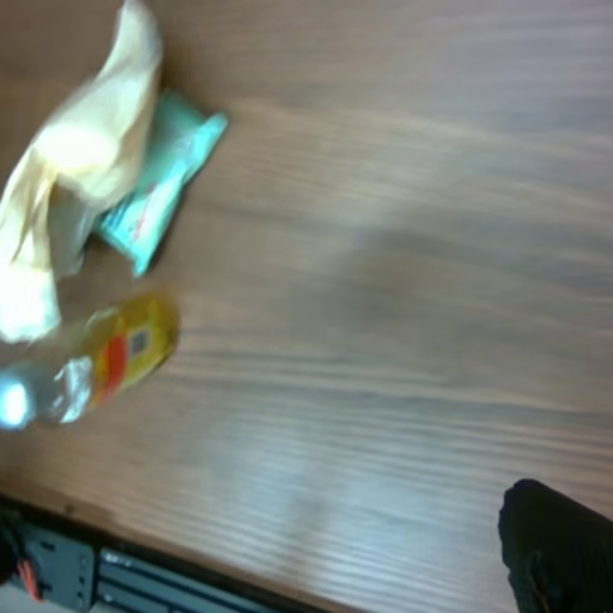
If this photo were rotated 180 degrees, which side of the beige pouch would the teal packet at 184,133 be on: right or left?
Left.
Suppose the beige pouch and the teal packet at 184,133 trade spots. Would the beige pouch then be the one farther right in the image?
Yes.
